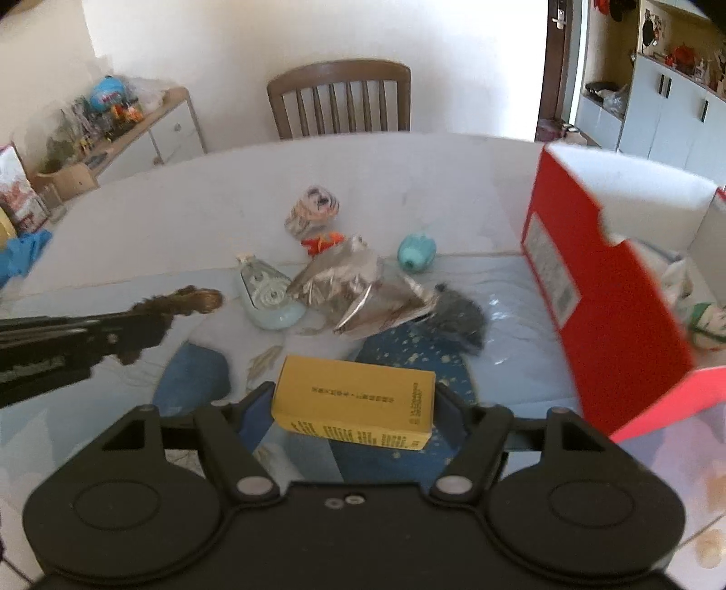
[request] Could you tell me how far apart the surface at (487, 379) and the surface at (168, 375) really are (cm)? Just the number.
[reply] 24.3
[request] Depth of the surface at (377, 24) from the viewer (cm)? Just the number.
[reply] 77.2
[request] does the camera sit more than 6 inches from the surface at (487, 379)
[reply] Yep
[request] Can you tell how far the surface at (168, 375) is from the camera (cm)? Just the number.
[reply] 24.1
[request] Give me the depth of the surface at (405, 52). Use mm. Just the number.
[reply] 849
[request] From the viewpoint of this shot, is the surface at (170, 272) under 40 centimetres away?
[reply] Yep
